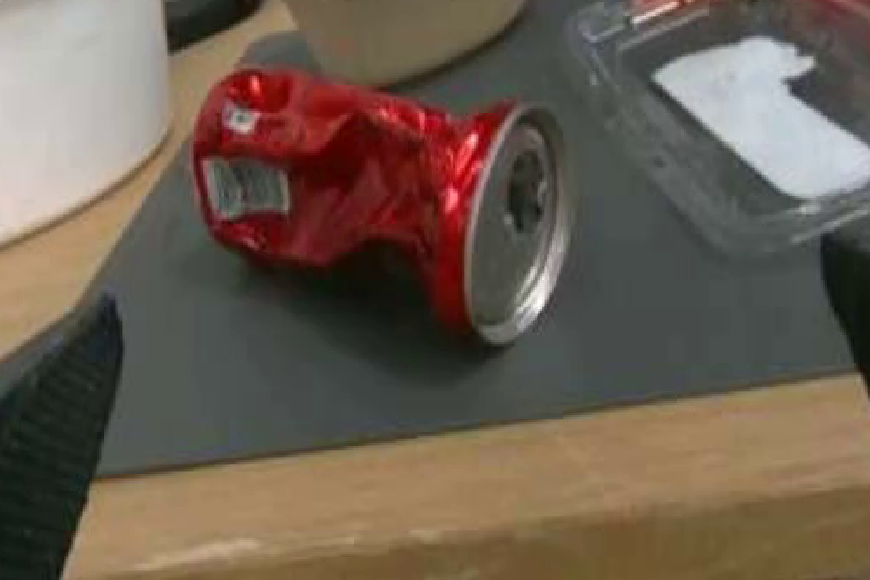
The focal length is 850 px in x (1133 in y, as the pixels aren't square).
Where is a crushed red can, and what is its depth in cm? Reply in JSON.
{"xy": [311, 169], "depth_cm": 27.2}
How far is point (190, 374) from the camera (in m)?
0.264
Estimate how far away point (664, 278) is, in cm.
24.8
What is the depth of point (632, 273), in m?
0.255
